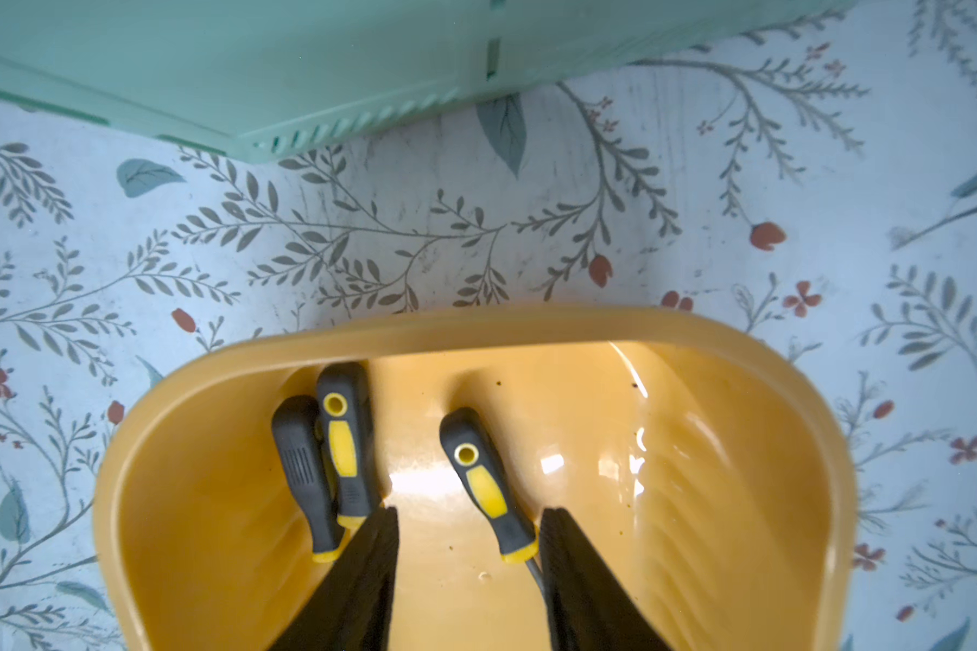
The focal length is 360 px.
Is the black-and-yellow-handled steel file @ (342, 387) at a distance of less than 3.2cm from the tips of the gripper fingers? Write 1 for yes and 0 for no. 0
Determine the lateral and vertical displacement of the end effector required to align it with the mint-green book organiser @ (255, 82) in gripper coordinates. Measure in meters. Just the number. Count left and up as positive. (0.045, 0.095)
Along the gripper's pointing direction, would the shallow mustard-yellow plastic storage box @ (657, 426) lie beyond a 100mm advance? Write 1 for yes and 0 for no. 0
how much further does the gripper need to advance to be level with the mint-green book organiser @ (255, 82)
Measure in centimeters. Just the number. 2.3
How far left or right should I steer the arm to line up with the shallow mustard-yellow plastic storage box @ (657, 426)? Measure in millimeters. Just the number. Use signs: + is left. -66
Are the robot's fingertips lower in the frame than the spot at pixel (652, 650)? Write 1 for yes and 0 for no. 0
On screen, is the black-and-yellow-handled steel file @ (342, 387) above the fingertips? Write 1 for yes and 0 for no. 1
